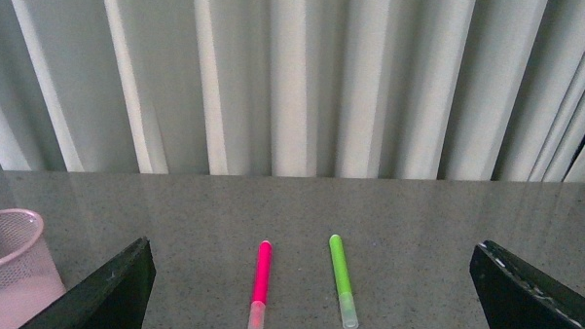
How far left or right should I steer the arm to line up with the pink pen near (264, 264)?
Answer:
left by 2.0 centimeters
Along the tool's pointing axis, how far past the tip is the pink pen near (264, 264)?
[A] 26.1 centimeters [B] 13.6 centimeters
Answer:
A
